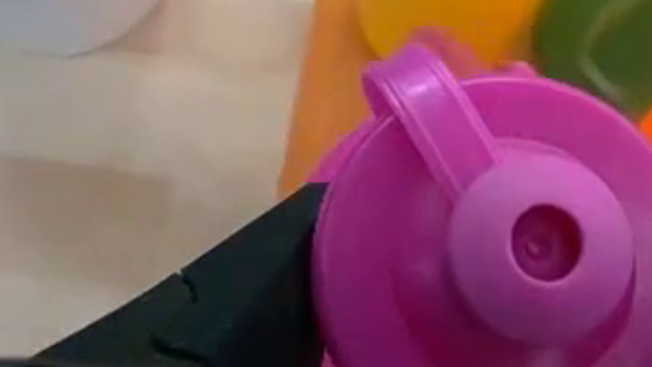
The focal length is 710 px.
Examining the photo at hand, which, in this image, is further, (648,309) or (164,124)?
(164,124)

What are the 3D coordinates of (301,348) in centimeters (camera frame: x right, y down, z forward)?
(-0.2, 1.9, 8.8)

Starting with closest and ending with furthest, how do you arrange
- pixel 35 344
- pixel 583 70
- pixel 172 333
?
pixel 172 333 < pixel 583 70 < pixel 35 344

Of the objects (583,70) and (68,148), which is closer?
(583,70)

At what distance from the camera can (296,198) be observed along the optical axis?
0.329ft

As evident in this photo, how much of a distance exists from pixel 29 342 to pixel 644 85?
246 millimetres

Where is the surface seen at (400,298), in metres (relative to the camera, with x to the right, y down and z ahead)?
(0.009, 0.013, 0.083)

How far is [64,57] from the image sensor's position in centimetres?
30.8

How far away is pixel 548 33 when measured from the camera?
0.261 meters

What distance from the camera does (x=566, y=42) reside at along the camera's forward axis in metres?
0.254

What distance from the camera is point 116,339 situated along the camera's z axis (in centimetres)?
6.6

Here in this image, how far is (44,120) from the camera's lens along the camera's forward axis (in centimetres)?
30.3

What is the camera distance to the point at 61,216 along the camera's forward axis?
0.967 feet

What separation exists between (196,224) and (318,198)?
0.658 ft

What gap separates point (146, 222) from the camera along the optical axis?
294 millimetres

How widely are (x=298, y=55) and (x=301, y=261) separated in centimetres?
23.3

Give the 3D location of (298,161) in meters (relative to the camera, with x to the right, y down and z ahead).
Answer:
(-0.008, -0.008, 0.241)

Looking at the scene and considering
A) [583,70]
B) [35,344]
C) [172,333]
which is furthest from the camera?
[35,344]

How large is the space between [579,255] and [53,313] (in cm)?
25.1

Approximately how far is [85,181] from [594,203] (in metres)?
0.254

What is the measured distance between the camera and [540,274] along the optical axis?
0.076 m

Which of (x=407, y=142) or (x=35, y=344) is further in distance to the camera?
(x=35, y=344)

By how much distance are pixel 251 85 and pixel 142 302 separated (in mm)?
240
